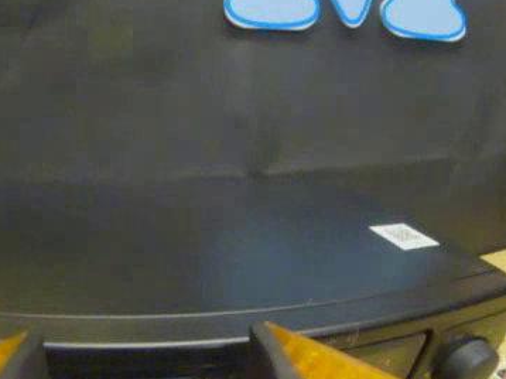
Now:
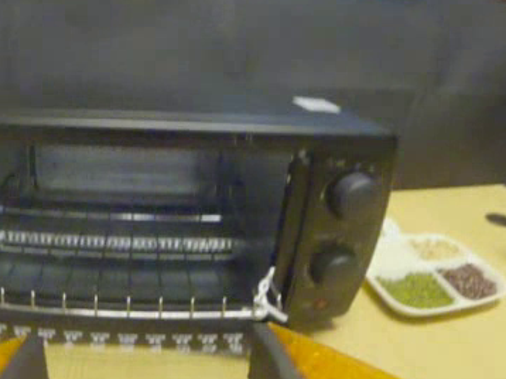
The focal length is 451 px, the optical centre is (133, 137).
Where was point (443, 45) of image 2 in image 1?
[483, 100]
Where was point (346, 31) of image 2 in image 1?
[382, 93]
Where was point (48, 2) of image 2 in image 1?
[15, 67]
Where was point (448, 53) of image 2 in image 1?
[488, 108]
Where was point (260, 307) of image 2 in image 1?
out of view
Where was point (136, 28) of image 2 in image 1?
[130, 101]
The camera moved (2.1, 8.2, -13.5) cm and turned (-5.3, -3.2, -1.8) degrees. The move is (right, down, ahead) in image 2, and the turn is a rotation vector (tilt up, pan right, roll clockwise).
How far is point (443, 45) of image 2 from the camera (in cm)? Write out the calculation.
Match in image 1: (483, 100)
Lens distortion: too large to triangulate
Depth by eye ~ 60.5 cm
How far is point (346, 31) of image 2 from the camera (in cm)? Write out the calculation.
Match in image 1: (382, 93)
Lens distortion: too large to triangulate
Depth by eye ~ 60.6 cm
